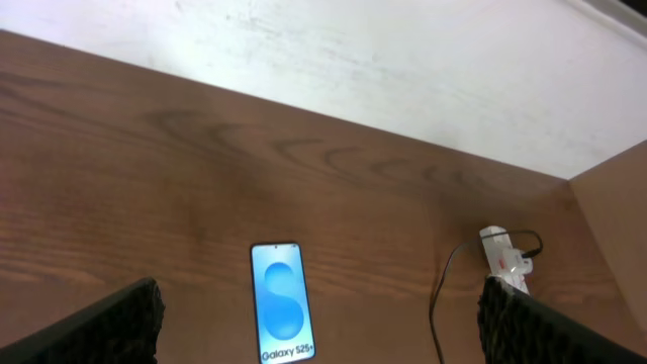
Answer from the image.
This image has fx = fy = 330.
The distance between the lens and the phone is 43.4 centimeters.
The end effector points straight at the phone after shifting 5.5 centimeters to the left and 28.7 centimeters down.
